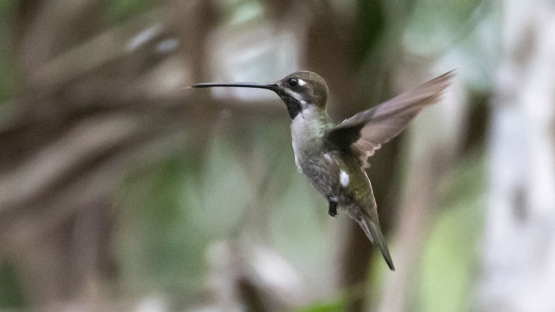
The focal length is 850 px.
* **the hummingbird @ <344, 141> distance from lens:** 34 cm
